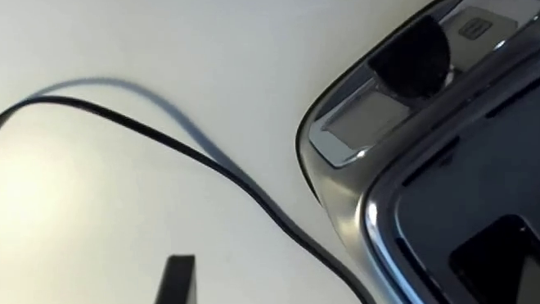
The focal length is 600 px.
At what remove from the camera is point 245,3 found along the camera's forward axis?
0.421 metres

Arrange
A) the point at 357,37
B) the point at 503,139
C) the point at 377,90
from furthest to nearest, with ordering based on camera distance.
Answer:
the point at 357,37 > the point at 377,90 > the point at 503,139

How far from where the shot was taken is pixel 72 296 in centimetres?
46.9

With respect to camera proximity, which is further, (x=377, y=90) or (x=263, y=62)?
(x=263, y=62)

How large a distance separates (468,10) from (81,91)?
26.4cm

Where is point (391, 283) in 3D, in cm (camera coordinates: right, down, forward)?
(5.4, 5.9, 26.4)

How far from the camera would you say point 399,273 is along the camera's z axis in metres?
0.260

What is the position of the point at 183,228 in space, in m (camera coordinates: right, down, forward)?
(-0.066, 0.059, 0.455)

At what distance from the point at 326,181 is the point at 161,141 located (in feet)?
0.581

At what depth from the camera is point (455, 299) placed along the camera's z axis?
10.39 inches

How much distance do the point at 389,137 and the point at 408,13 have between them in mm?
180

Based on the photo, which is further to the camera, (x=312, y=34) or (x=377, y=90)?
(x=312, y=34)

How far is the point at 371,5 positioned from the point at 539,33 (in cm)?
18.2

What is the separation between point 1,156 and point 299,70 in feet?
0.761

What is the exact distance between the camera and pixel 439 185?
0.850ft

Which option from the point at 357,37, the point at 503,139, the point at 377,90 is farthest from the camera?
the point at 357,37

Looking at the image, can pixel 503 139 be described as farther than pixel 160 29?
No

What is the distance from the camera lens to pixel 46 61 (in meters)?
0.431

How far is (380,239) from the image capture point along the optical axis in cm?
26.0

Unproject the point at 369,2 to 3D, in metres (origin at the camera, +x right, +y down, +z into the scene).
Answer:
(0.066, -0.100, 0.419)

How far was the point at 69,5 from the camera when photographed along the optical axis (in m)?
0.424

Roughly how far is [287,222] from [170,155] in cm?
10.1

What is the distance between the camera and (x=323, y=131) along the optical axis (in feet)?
1.186
